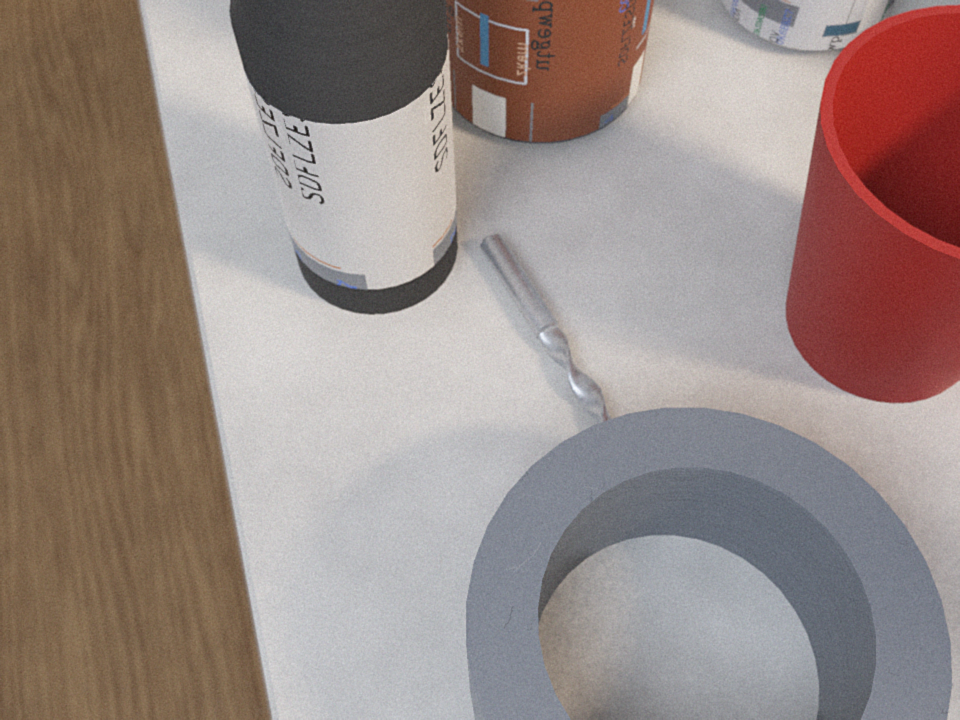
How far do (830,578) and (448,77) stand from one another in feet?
0.524

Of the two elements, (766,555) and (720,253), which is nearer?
(766,555)

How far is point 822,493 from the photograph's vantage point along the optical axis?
0.256 meters

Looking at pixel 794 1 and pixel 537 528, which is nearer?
pixel 537 528

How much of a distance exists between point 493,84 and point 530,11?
36mm

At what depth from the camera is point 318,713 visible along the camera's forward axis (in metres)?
0.279

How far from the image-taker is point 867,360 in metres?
0.300

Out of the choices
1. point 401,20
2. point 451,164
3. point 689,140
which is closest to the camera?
point 401,20

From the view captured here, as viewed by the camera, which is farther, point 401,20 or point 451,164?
point 451,164

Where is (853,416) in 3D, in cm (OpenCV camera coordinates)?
(11.2, 1.7, 31.9)

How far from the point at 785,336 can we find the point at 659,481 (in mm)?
92

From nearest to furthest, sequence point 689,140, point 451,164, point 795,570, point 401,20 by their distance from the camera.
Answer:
1. point 401,20
2. point 795,570
3. point 451,164
4. point 689,140

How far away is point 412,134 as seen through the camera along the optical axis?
27.4cm

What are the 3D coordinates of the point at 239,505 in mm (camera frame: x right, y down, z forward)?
(-69, 42, 308)

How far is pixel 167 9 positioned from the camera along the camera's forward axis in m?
0.407

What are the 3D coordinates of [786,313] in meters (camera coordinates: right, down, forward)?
(0.096, -0.015, 0.334)

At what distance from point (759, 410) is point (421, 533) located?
0.354 ft

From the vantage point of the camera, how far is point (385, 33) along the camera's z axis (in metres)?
0.246

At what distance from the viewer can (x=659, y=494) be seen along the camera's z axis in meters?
0.274

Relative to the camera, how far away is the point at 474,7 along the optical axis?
0.324 meters

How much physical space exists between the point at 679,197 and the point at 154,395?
3.350ft

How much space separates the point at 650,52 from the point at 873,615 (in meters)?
0.230

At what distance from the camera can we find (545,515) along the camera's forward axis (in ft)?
0.834
